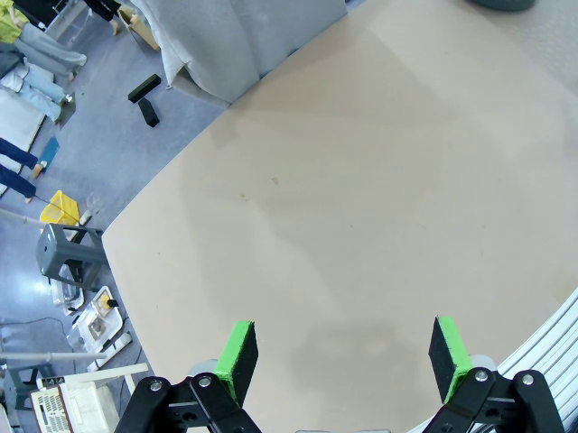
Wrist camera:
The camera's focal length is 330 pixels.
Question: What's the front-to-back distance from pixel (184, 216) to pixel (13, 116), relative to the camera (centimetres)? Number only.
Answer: 178.1

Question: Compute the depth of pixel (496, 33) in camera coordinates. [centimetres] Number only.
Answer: 40.4

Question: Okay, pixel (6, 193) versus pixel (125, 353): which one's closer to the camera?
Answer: pixel (125, 353)

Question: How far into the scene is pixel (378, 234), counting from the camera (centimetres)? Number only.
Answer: 41.3

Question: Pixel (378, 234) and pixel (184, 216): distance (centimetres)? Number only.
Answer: 31.9

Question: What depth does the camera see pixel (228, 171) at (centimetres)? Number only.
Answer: 52.3

